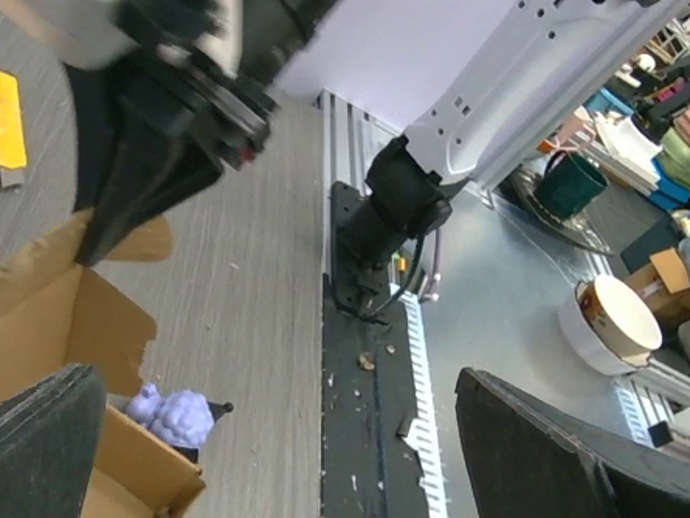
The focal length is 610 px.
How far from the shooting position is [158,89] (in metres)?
0.194

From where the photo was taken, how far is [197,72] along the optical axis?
0.196m

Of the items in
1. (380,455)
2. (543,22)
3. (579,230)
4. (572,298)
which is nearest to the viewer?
(543,22)

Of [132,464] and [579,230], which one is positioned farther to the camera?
[579,230]

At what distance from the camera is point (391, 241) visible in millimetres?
645

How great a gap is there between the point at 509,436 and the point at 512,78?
0.438 m

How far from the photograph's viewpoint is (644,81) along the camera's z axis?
1412 millimetres

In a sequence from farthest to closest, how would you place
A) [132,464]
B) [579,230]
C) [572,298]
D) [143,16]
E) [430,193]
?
[579,230] → [572,298] → [430,193] → [132,464] → [143,16]

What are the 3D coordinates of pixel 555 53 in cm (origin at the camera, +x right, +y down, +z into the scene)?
(15.8, -15.4, 48.5)

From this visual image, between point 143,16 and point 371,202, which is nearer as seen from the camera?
point 143,16

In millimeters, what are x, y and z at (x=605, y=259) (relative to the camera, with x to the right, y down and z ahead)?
(453, 3, 1103)

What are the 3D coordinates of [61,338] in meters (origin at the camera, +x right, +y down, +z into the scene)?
(-0.147, 0.041, 0.302)

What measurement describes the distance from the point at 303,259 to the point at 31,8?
0.489 meters

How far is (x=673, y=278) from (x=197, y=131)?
11.110 feet

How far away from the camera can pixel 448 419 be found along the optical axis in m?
0.598

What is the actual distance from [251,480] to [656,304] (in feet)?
10.395

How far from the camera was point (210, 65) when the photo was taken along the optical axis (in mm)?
195

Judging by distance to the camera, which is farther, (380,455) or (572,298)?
(572,298)

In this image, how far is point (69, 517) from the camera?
115 millimetres

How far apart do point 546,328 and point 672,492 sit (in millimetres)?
798

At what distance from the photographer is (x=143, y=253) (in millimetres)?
306

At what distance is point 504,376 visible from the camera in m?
0.702
